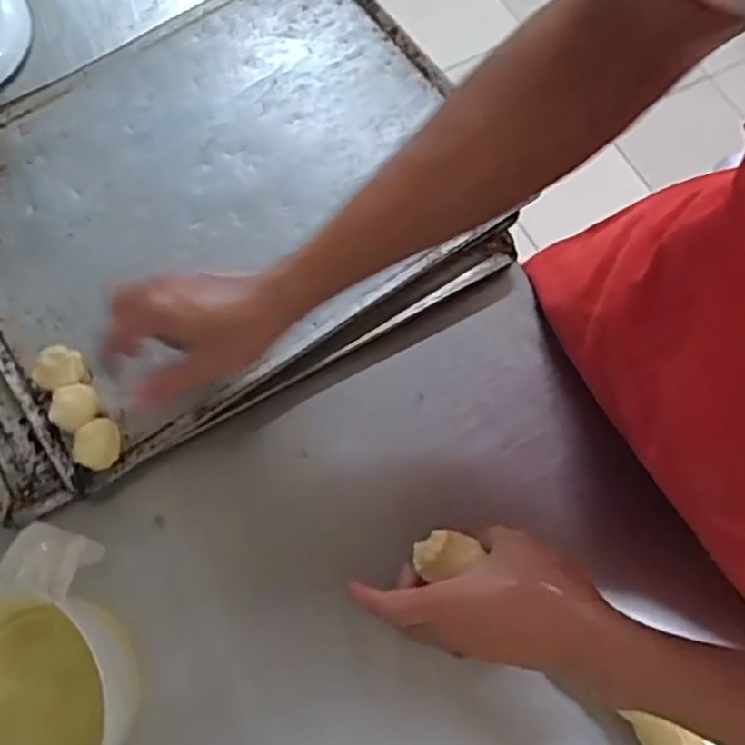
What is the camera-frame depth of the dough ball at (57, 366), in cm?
53.0
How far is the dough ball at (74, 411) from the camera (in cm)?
51.7
